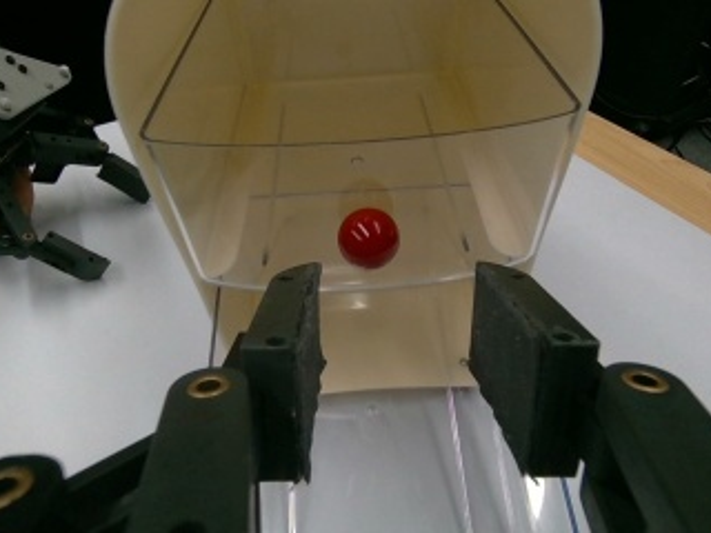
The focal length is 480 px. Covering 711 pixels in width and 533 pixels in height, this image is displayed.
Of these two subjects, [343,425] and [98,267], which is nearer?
[343,425]

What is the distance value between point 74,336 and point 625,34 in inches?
64.07

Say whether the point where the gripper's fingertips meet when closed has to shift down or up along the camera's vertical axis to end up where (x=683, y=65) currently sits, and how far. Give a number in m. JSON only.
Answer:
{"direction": "up", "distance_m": 0.597}

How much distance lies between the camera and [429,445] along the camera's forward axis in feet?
0.765

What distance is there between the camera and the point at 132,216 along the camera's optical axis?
37.1cm

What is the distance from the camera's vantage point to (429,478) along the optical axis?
0.729 feet

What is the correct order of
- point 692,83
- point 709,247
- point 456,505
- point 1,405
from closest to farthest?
point 456,505
point 1,405
point 709,247
point 692,83

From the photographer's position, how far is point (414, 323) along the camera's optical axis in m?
0.273

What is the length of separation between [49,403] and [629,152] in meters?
0.478

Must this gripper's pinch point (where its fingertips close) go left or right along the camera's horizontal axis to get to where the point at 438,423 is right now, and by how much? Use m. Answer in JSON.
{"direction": "right", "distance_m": 0.032}

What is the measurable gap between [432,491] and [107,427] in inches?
6.54

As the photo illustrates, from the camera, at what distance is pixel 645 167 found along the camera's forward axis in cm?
41.3

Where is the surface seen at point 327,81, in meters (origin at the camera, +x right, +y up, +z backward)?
(-0.017, 0.110, -0.286)

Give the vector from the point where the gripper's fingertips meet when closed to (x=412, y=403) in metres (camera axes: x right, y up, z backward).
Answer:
(0.020, -0.064, -0.137)

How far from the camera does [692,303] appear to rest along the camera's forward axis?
0.937 feet

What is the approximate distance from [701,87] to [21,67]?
184.6 centimetres

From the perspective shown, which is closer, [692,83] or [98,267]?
[98,267]

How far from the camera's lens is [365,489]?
22.1 cm

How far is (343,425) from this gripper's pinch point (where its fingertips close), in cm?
15.0

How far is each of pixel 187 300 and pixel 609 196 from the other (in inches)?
12.23

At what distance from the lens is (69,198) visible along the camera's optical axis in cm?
39.1

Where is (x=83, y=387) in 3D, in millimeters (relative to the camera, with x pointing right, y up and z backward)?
(-150, -67, -265)

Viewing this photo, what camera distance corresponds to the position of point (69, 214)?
14.76 inches

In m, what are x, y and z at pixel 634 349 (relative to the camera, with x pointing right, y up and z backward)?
(0.154, -0.046, -0.266)

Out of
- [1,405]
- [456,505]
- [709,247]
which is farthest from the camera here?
[709,247]

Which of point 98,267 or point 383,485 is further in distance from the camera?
point 98,267

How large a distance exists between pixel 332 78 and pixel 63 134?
0.207m
